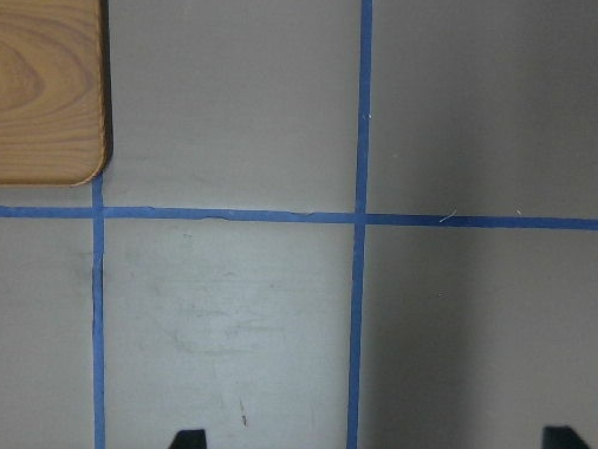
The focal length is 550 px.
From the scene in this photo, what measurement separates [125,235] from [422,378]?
1.002ft

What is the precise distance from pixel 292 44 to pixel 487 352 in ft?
1.090

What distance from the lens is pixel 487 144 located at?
19.06 inches

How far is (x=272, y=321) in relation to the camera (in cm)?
50.8

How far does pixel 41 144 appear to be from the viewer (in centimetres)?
51.0

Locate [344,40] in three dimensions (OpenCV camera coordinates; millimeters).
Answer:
(41, -163, 488)

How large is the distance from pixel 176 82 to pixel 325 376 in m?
0.302

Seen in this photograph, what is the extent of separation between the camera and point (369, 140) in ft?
1.614

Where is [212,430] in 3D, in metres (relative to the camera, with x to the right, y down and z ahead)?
(-0.082, 0.196, 0.519)

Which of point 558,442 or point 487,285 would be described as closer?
point 558,442

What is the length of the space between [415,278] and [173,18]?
1.046 feet

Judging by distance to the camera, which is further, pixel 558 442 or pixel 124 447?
pixel 124 447

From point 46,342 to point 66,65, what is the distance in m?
0.255

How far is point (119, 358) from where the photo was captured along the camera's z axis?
0.521 m

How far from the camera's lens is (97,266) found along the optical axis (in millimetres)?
517

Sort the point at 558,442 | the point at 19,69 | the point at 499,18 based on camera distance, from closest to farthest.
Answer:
the point at 558,442 < the point at 499,18 < the point at 19,69

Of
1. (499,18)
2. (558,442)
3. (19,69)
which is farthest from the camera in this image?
(19,69)

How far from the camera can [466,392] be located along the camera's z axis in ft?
1.637

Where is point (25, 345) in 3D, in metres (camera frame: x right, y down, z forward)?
(-0.258, 0.115, 0.527)

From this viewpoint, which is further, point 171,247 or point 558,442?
point 171,247

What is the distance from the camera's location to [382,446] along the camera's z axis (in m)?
0.508

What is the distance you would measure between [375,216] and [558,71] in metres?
0.206

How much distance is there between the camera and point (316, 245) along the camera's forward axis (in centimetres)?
50.1
